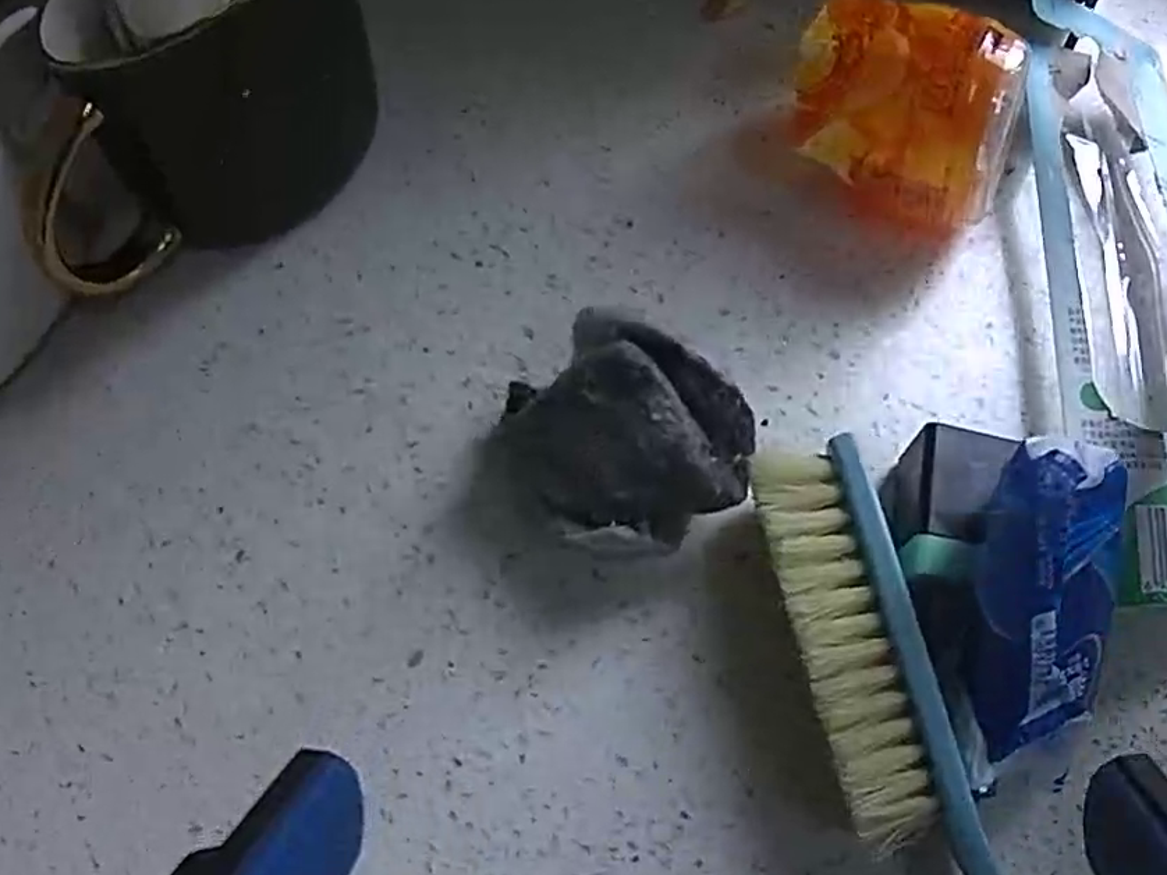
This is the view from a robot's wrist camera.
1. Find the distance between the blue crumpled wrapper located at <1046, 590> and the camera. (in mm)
160 millimetres
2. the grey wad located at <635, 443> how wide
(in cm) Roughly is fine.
5 centimetres
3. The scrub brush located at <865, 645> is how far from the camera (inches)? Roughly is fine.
7 inches
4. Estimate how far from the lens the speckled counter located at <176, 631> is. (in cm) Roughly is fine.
19 centimetres
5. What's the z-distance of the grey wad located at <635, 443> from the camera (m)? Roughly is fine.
0.18 metres
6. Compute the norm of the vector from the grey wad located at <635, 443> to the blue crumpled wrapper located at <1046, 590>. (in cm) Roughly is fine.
9 centimetres
